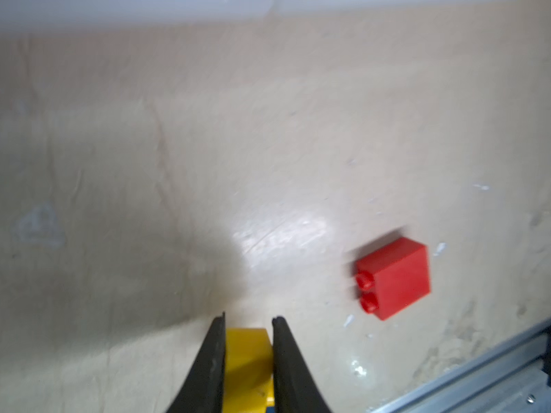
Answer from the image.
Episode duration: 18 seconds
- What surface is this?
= A scuffed, pale tabletop
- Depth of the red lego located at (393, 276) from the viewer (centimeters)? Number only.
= 14.0
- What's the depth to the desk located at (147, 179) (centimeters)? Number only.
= 9.4
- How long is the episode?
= The episode lasts 18 seconds.
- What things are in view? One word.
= Blocks
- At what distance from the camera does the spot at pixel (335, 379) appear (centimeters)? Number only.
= 16.1
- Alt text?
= A red toy brick lies on a pale, scuffed surface near dark gripper fingers and a yellow block.
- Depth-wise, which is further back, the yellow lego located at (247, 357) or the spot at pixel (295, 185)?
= spot at pixel (295, 185)
